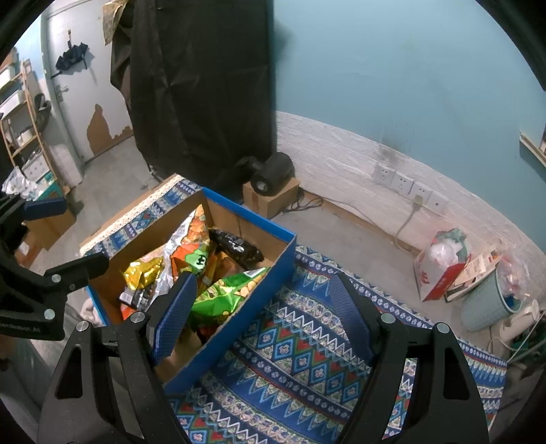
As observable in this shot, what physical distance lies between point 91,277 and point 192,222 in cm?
21.9

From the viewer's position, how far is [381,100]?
0.56 m

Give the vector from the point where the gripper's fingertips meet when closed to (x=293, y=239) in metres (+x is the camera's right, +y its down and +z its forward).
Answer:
(0.042, -0.009, 0.180)

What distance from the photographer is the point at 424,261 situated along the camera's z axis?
603 mm

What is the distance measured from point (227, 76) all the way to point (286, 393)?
34.16 inches

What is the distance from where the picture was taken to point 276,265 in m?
0.29

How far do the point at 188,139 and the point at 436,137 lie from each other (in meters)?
0.86

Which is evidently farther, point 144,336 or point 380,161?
point 380,161

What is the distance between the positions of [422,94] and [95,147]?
279.6 centimetres

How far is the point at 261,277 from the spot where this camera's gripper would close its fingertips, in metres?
0.15

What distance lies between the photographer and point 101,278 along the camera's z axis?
0.28 m

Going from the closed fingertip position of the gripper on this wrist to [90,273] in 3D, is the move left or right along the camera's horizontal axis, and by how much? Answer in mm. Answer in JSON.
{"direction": "left", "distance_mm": 117}

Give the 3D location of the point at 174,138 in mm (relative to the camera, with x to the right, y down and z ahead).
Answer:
(-313, -286, 646)

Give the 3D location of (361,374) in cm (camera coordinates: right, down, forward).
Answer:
(16.0, 25.4, 25.2)

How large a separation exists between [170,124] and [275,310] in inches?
25.01

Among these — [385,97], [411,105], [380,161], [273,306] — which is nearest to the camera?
[273,306]

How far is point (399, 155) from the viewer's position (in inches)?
25.24

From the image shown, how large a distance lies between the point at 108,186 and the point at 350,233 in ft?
5.68

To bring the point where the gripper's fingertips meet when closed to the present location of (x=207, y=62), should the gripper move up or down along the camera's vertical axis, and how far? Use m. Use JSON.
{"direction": "up", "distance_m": 0.550}

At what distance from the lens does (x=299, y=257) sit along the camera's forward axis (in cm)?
40.8

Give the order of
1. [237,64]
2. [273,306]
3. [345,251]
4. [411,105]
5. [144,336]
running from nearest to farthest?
[144,336] → [273,306] → [411,105] → [237,64] → [345,251]

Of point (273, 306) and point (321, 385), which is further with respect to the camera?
point (273, 306)

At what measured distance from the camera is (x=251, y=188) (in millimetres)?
974

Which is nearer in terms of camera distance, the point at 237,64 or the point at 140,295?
the point at 140,295

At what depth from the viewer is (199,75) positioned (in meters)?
0.53

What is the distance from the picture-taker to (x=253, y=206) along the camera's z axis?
40.05 inches

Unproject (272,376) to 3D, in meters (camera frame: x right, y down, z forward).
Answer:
(0.011, 0.231, 0.250)
